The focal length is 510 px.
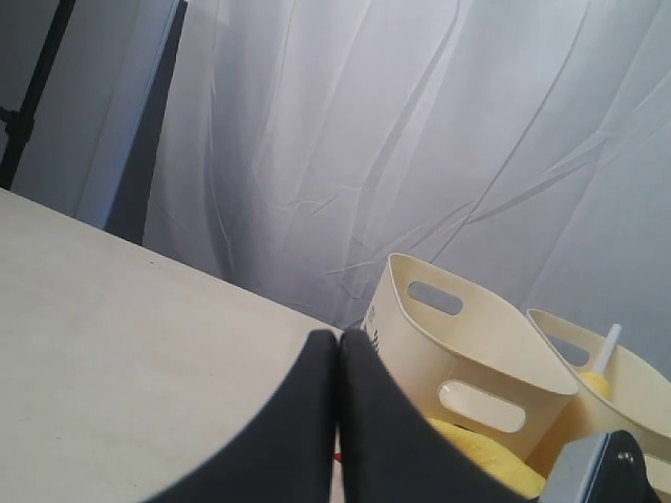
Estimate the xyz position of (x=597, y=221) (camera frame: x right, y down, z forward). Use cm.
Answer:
(40.1, -1.0, 79.6)

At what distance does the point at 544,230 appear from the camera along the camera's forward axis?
80.5cm

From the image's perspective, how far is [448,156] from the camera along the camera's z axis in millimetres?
788

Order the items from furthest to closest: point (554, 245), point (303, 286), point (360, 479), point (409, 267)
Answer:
point (303, 286), point (554, 245), point (409, 267), point (360, 479)

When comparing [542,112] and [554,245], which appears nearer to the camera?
[542,112]

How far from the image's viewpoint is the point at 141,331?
0.520 meters

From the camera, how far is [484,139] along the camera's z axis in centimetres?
77.6

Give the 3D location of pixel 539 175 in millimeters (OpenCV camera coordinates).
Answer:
(309, -79, 783)

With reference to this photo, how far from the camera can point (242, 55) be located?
2.716 feet

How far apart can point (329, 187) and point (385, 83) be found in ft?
0.593

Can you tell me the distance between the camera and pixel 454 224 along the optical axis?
0.816 meters

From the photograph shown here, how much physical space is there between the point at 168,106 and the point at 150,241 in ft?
0.889

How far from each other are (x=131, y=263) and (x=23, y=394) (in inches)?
10.57

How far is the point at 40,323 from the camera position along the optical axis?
1.536 feet

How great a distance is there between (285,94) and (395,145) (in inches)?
7.41

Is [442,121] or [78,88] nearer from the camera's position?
[442,121]

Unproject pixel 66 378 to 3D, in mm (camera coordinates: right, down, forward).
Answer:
(-215, 121, 420)

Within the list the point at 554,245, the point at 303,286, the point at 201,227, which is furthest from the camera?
the point at 201,227

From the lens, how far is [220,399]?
0.475m

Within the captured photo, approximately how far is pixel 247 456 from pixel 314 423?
0.041 ft

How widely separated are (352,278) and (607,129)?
0.444 metres

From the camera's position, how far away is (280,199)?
0.857 metres

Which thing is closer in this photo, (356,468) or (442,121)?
(356,468)
